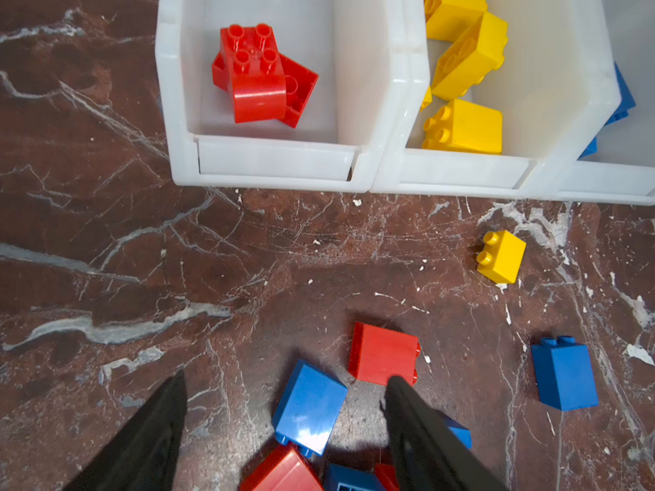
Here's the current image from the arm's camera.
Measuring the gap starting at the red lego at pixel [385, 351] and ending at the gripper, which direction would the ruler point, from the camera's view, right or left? left
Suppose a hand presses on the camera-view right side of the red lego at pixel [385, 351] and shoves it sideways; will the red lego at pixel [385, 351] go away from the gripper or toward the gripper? toward the gripper
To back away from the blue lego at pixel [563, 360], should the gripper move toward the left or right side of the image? left
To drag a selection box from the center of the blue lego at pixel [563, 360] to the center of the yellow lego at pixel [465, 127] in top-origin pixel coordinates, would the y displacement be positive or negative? negative
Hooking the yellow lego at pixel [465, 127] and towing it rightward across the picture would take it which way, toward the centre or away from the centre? away from the centre
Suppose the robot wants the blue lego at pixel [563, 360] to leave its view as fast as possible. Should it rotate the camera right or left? left
